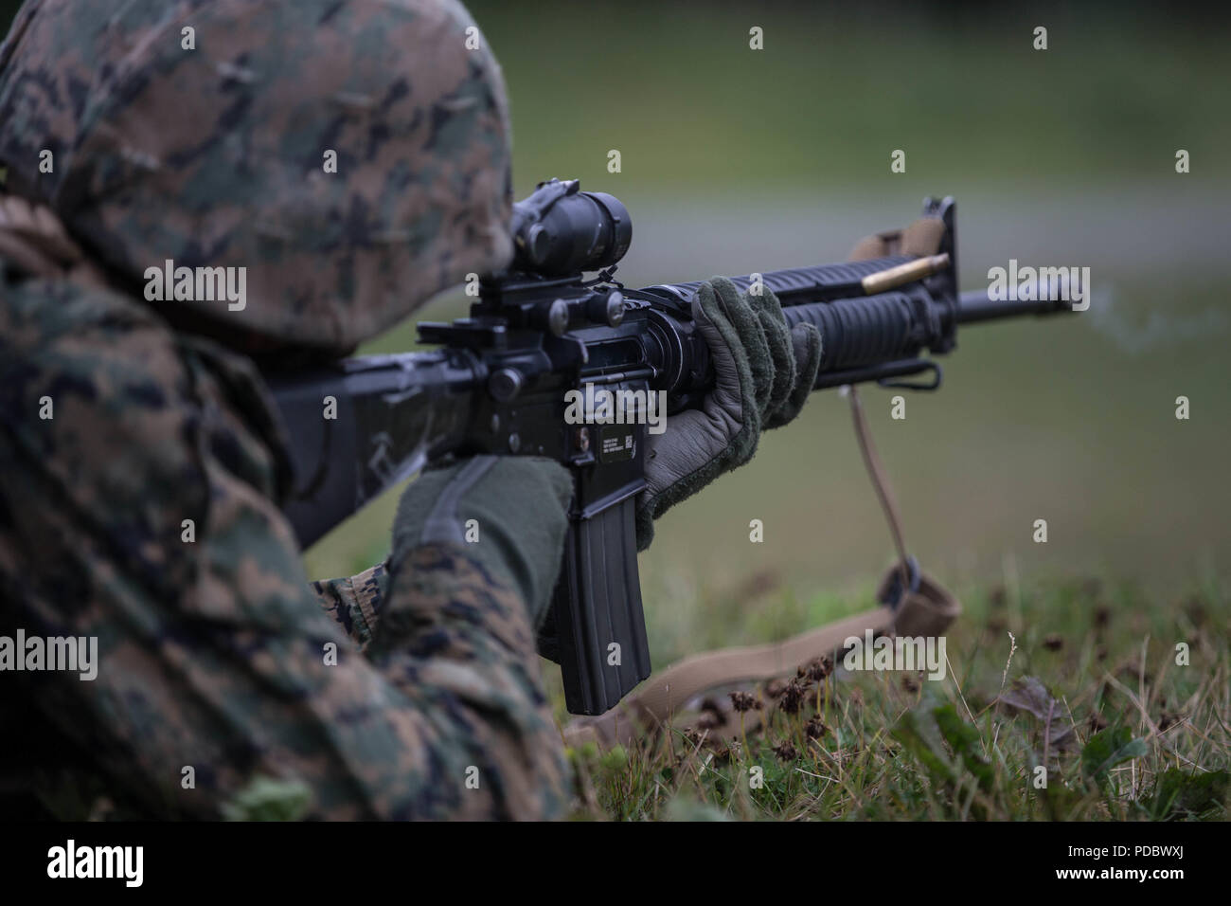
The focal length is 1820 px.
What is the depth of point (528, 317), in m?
1.150
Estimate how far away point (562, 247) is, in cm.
117.0
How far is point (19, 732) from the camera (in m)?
0.968
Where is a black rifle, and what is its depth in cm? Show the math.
Location: (603, 353)
Edge pixels: (295, 488), (1065, 303)
Size in pixels = sqrt((1065 - 295)**2 + (488 - 303)**2) = 792 px
Real size ~ 52.3 cm
Depth = focal length * real size / size in pixels = 1820 * 52.3 / 792 = 120.2 cm
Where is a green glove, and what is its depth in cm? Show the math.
Location: (735, 398)
Edge pixels: (639, 549), (779, 304)
Size in pixels = sqrt((779 - 639)**2 + (549 - 304)**2) = 282 px
Real size ~ 20.6 cm
Depth = focal length * real size / size in pixels = 1820 * 20.6 / 282 = 133.0 cm
